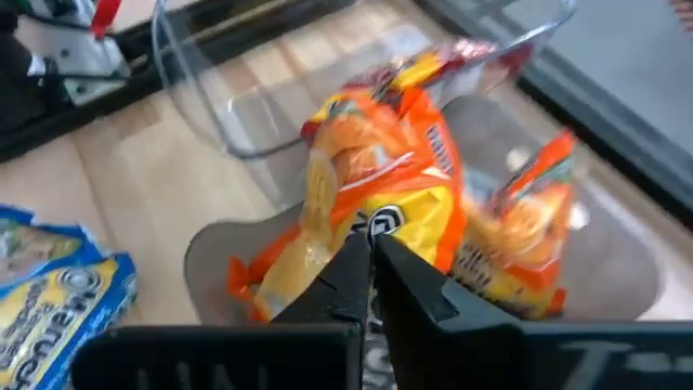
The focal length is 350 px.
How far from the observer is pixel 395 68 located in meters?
0.216

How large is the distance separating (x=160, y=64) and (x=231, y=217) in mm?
162

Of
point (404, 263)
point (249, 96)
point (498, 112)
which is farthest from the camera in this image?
point (249, 96)

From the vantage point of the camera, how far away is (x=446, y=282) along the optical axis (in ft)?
0.246

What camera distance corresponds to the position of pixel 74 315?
0.201m

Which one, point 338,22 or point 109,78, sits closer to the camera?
point 109,78

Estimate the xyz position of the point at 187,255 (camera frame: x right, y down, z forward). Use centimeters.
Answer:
(-7.4, 2.8, 16.7)

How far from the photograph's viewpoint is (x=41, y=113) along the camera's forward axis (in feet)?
0.923

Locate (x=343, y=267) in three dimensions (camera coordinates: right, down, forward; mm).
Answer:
(-1, 16, 82)

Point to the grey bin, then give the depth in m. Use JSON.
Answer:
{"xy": [606, 287], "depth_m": 0.169}

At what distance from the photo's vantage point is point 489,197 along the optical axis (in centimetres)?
17.7

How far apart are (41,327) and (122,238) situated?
0.070m

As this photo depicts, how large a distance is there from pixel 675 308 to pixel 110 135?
0.427 meters

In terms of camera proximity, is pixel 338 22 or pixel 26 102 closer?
pixel 26 102

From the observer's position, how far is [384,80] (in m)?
0.208

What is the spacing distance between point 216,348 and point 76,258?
0.786 feet

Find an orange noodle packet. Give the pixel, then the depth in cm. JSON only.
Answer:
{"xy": [378, 206], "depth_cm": 14.0}

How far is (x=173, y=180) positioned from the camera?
0.894 feet

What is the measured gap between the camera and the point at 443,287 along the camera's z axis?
0.073m
